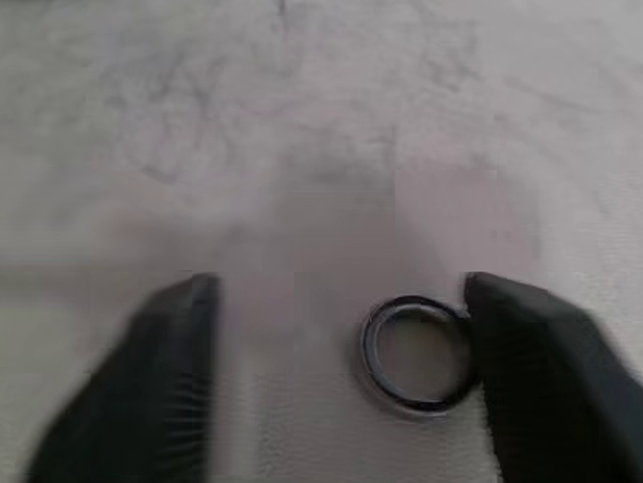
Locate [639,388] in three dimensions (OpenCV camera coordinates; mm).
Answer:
(35, 16, 70)

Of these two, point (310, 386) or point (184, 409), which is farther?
point (310, 386)

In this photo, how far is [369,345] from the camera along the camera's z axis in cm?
10.3

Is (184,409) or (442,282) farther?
(442,282)

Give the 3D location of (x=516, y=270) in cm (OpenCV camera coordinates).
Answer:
(3.5, 0.5, 11.6)

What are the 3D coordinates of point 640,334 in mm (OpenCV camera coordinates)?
(56, 16, 112)

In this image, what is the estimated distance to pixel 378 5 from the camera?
0.506 feet

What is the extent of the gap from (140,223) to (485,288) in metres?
0.06

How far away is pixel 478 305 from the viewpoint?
0.330 feet

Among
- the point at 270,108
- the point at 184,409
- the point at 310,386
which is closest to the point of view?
the point at 184,409

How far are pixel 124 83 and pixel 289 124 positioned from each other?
0.04 metres

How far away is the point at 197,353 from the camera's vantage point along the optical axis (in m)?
0.09

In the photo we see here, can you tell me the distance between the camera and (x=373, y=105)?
13.6cm

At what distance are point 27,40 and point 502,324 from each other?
11.7 centimetres

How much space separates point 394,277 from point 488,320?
0.02m

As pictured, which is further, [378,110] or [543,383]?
[378,110]

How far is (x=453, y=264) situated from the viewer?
4.56 inches

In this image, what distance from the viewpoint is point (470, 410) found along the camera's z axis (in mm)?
100

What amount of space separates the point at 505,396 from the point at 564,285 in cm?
3.5

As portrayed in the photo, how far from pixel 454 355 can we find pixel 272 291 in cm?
3.3

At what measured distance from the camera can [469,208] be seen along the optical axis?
0.12 meters

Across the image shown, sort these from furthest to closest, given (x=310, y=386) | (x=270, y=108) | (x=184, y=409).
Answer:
1. (x=270, y=108)
2. (x=310, y=386)
3. (x=184, y=409)

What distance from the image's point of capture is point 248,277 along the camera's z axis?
110 millimetres
